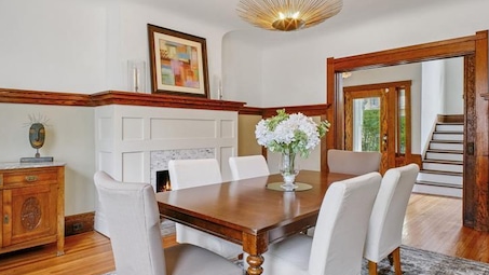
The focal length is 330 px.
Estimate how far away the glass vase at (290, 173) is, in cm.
228.7
